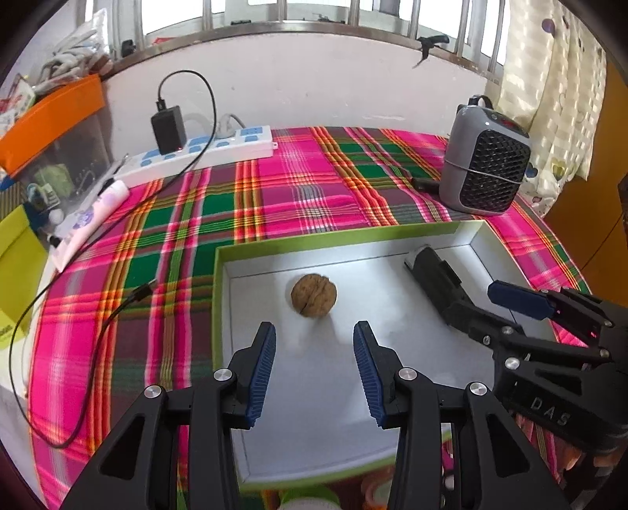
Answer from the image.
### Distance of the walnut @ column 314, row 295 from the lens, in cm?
I'd estimate 14.9cm.

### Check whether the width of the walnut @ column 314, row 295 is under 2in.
yes

